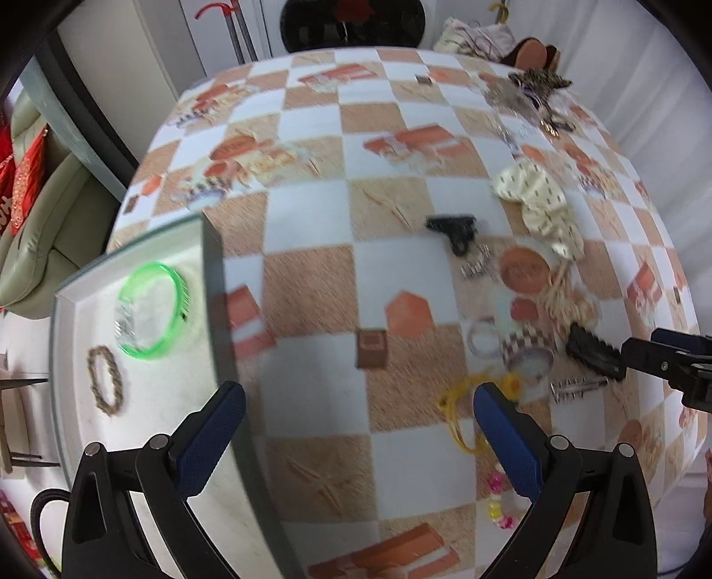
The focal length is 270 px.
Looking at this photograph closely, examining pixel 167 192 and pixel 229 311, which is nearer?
pixel 229 311

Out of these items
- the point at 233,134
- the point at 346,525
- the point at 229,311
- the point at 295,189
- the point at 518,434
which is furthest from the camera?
the point at 233,134

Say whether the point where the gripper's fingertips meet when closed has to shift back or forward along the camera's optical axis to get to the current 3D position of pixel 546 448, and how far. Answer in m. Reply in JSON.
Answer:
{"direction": "back", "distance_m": 0.070}

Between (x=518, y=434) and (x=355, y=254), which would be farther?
(x=355, y=254)

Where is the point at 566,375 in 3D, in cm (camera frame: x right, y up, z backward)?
(15.8, -5.4, -16.1)

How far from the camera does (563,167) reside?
229 millimetres

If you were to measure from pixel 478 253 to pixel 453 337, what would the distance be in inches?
2.71

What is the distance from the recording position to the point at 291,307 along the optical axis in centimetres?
17.9

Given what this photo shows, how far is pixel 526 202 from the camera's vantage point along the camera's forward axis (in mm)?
176

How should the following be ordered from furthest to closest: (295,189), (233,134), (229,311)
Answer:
(233,134) → (295,189) → (229,311)

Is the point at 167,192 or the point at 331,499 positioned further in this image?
the point at 167,192

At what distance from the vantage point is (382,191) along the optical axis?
0.21 metres

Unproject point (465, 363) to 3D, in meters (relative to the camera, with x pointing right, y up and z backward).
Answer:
(0.069, -0.038, -0.166)

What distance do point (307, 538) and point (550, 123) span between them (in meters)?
0.53

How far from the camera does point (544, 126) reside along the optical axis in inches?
9.90

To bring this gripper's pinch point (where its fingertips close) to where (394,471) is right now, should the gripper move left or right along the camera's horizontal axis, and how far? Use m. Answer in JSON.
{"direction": "right", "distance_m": 0.022}

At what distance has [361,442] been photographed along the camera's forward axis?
0.500 feet

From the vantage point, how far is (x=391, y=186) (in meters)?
0.21

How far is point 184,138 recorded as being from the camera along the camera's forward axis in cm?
24.3

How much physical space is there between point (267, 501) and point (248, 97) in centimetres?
42.3

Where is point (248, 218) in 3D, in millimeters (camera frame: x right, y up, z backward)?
(-90, 69, -202)

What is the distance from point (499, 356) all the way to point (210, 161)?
1.032 ft

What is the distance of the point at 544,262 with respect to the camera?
0.621 ft

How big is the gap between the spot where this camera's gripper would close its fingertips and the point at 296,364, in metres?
0.05

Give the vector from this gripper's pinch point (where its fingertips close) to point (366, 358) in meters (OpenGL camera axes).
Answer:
(0.005, 0.001, -0.038)

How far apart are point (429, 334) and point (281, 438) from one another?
115mm

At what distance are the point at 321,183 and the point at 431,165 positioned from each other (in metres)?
0.10
